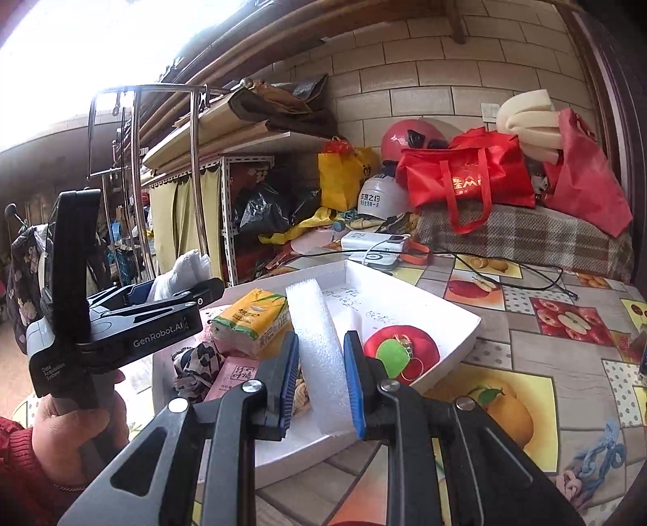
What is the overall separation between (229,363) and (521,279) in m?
0.515

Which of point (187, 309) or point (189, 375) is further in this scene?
point (189, 375)

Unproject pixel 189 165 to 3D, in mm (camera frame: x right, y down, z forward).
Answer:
(-670, -554, 1059)

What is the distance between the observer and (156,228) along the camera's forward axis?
4.873ft

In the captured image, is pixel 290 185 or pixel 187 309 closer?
pixel 187 309

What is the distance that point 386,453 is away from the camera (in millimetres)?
143

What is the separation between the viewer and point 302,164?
117.9 cm

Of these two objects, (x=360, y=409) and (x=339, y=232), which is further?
(x=339, y=232)

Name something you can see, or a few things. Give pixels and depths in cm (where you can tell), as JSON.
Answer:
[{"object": "box", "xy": [465, 324], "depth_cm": 23.6}, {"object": "fruit-print tablecloth", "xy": [526, 356], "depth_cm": 20.2}, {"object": "white foam strip", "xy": [316, 316]}, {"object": "red bag", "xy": [465, 182], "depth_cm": 54.0}, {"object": "tissue pack", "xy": [251, 320], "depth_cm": 21.8}, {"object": "pink packet", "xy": [235, 376], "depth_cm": 18.6}]

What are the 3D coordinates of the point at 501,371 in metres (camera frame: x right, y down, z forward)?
(0.188, 0.101, 0.195)

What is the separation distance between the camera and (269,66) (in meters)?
1.103

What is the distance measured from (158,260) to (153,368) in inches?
68.82

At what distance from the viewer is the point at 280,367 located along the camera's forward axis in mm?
92

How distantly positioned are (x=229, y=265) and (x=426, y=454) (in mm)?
1099

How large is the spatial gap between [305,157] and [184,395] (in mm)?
1206

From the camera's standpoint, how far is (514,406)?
0.491 ft

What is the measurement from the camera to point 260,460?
0.138m

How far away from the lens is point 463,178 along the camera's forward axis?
0.546 meters
